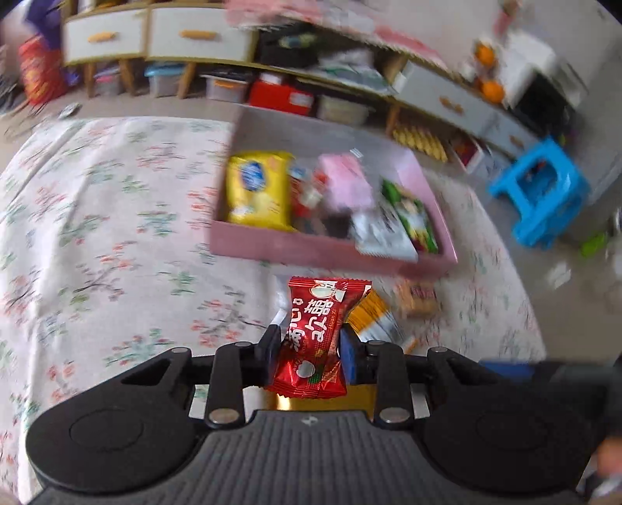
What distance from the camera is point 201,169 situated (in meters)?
0.29

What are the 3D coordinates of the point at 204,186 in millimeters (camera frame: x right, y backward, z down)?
(-109, -284, -82)

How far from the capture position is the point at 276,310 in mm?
237

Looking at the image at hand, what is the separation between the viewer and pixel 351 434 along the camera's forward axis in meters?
0.06

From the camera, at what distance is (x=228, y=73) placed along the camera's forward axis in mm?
848

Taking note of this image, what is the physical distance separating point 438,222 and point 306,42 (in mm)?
810

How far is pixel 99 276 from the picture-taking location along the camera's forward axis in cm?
19.9

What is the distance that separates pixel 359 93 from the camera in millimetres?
939

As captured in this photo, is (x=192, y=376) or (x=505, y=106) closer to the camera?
(x=192, y=376)

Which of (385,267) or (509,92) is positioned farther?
(509,92)

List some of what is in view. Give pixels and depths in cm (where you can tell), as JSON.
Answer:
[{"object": "pink box", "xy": [311, 249], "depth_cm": 24.4}, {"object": "yellow bag", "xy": [258, 188], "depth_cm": 23.2}, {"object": "pink packet", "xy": [346, 182], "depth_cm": 25.1}, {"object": "blue stool", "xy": [544, 193]}, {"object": "white packet", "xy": [382, 237], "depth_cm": 25.1}, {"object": "green bag", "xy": [412, 215], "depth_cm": 28.9}]

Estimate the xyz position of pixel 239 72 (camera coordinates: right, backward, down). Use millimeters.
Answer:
(-249, -856, -694)

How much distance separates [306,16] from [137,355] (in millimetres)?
1006

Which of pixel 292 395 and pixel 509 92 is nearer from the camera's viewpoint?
pixel 292 395

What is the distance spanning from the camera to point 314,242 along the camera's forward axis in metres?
0.24

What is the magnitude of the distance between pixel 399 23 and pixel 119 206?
118.7 cm

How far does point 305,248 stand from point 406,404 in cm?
18.6

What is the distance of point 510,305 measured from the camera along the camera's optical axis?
13.09 inches
